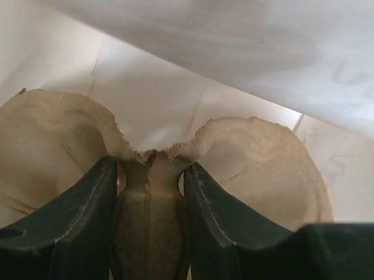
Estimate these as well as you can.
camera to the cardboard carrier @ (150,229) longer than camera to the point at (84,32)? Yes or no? No
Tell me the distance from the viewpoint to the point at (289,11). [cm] 16.6 centimetres
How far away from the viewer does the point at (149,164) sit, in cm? 12.8 centimetres
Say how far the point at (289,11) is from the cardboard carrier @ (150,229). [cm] 11.6 centimetres
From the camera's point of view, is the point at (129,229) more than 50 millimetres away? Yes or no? Yes
